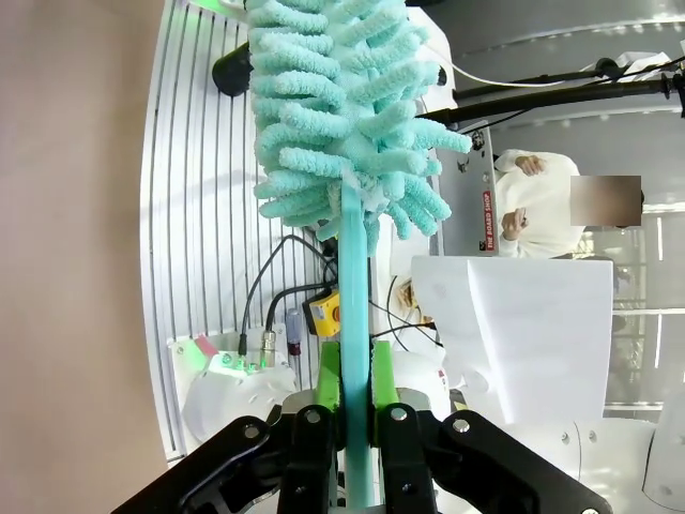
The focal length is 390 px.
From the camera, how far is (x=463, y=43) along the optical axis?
2.487m

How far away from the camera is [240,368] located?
574mm

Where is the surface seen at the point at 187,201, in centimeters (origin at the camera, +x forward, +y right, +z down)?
(58.2, -24.8, -9.7)

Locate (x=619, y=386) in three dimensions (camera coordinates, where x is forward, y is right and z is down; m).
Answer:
(1.959, 1.767, 0.791)

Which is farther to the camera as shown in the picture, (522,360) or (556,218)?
(556,218)

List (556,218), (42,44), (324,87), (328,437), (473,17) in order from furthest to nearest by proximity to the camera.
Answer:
(473,17), (556,218), (42,44), (324,87), (328,437)

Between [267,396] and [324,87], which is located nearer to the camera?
[324,87]

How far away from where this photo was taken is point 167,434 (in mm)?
525

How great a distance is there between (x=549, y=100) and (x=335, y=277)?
0.585 meters

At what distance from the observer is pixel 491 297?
0.655 meters

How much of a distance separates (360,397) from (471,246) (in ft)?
3.140

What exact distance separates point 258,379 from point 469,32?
9.447ft

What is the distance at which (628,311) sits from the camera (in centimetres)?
193.1

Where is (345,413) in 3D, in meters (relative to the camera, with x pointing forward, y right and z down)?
(0.125, 0.001, 0.051)

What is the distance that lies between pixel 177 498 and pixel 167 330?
1.713 feet

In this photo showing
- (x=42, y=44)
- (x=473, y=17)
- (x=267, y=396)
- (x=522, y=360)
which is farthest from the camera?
(x=473, y=17)

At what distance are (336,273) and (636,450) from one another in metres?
0.676

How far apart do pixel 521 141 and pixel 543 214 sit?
1009 mm

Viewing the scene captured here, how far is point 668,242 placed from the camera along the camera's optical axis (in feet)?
5.708

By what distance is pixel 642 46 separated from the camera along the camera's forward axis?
65.79 inches

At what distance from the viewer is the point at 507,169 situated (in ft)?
5.444

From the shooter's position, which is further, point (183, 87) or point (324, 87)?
point (183, 87)

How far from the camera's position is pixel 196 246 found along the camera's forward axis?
59.2 centimetres
